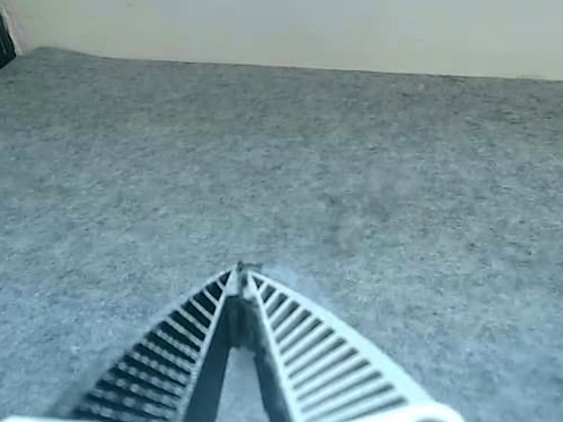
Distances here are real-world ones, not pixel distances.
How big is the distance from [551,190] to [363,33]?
0.21 m

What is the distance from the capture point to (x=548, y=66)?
0.42 m

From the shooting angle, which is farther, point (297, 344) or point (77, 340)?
point (77, 340)

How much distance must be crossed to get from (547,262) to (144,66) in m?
0.40

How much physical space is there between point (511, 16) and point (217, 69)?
0.26 metres

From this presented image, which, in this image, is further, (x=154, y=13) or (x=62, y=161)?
(x=154, y=13)

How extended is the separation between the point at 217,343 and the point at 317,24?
393mm

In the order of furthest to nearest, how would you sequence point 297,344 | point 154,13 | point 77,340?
1. point 154,13
2. point 77,340
3. point 297,344

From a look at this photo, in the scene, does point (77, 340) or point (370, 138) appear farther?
point (370, 138)

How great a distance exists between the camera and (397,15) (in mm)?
426

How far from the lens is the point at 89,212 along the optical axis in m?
0.34

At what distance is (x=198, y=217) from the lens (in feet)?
1.07

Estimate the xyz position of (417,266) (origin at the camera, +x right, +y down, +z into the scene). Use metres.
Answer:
(0.073, 0.030, 0.279)

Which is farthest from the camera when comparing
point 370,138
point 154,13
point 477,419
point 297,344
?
point 154,13

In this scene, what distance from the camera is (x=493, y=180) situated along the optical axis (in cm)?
32.9

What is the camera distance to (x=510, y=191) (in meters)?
0.32

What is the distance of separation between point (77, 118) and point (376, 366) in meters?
0.41

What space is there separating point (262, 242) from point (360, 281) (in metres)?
0.06

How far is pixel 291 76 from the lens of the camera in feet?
1.52

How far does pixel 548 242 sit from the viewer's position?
0.29 metres

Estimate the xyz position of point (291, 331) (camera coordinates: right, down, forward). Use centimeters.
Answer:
(0.2, 2.6, 10.9)

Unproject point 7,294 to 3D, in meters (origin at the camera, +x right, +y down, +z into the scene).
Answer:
(-0.155, 0.047, 0.288)

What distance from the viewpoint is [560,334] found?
0.24m
